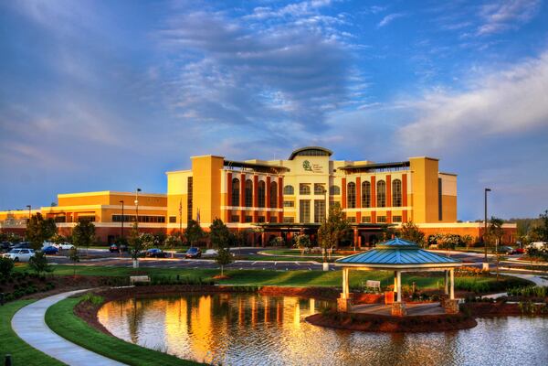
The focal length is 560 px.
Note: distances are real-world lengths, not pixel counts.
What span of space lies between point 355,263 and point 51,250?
57616mm

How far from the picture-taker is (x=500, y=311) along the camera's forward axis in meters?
31.3

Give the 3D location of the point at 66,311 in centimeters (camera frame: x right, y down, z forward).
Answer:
(-1053, 651, 2845)

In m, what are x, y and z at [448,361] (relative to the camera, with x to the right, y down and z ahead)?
(6.37, 6.51, 20.45)

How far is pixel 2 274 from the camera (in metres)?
37.8

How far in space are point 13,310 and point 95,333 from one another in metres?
8.02

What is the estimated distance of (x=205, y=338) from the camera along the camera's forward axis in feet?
81.4

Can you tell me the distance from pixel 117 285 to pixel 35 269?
6014mm

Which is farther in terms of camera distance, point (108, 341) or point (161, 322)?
point (161, 322)

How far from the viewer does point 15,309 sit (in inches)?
1123

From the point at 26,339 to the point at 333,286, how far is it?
79.9 feet

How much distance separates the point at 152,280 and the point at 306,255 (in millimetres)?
32321

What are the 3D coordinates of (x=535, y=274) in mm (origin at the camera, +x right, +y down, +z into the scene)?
(22466, 7881, 48188)

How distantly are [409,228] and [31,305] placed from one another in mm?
43301

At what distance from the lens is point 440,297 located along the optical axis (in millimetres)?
32031

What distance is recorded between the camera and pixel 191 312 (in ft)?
107

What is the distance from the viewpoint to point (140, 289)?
41844mm

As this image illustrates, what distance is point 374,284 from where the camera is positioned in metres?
37.3

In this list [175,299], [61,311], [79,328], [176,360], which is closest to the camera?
[176,360]

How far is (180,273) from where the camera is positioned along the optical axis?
1977 inches

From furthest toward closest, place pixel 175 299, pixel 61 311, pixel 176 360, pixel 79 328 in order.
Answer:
pixel 175 299 → pixel 61 311 → pixel 79 328 → pixel 176 360

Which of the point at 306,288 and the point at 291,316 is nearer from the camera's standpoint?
the point at 291,316

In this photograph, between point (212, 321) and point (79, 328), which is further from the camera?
point (212, 321)
